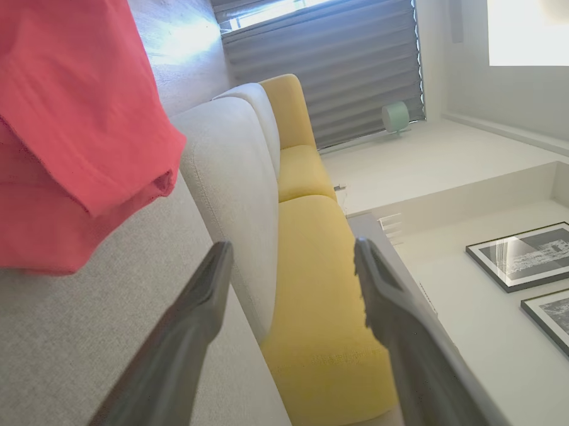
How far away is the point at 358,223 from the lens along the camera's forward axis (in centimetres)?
200.3

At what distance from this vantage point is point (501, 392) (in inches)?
42.47

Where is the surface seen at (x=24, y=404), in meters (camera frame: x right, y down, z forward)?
(-0.132, 0.097, 0.148)

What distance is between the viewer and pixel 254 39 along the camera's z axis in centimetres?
336.9

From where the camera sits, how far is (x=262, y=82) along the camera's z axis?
2865 mm

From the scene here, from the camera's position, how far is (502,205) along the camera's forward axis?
6.875 feet

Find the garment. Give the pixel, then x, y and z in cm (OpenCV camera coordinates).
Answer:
(14, 139), at (-10.3, -2.8, 11.6)

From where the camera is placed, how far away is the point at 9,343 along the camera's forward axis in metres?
0.150

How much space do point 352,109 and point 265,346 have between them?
339.4cm

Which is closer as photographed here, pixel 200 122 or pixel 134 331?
pixel 134 331

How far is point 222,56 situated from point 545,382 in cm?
334.7

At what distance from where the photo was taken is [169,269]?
310 millimetres

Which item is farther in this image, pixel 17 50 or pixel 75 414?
pixel 75 414

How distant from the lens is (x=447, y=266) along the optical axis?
5.847 ft

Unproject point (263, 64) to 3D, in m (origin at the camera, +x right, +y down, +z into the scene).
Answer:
(-0.238, -1.662, 3.473)

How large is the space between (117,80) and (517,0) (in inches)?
119.91

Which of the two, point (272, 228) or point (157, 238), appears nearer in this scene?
point (157, 238)

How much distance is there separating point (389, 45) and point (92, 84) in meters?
3.973
